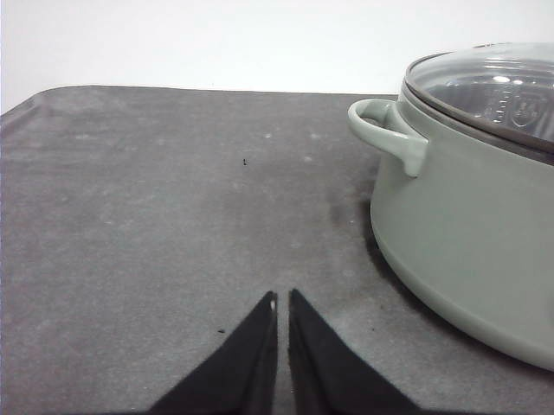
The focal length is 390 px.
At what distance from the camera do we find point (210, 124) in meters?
0.57

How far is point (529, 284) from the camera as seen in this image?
20.1 centimetres

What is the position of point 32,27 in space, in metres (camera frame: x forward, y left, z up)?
(0.630, 0.410, 0.289)

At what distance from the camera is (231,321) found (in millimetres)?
266

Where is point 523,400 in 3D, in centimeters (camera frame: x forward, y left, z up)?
(22.6, -13.5, -11.1)

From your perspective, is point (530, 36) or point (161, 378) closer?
point (161, 378)

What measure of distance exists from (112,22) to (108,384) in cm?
60.3

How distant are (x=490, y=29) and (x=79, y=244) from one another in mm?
723

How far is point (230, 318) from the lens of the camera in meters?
0.27

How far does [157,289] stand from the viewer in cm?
28.8

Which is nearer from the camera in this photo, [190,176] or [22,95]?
[190,176]

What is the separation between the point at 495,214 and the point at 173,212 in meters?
0.28

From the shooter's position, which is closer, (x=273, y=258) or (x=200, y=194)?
(x=273, y=258)

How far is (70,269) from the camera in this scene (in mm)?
302

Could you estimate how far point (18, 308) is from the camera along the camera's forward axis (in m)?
0.27

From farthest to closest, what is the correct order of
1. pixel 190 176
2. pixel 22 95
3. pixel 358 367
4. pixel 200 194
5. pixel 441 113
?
pixel 22 95 > pixel 190 176 > pixel 200 194 > pixel 441 113 > pixel 358 367

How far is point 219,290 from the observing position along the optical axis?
289 mm

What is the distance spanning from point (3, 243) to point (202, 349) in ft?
0.68

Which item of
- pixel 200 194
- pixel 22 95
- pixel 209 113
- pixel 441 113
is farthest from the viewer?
pixel 22 95

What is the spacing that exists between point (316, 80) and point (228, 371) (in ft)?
2.26

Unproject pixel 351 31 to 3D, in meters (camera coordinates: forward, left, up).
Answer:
(0.674, -0.109, 0.300)

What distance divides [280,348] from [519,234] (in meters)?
0.15

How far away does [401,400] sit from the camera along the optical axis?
2.86 inches
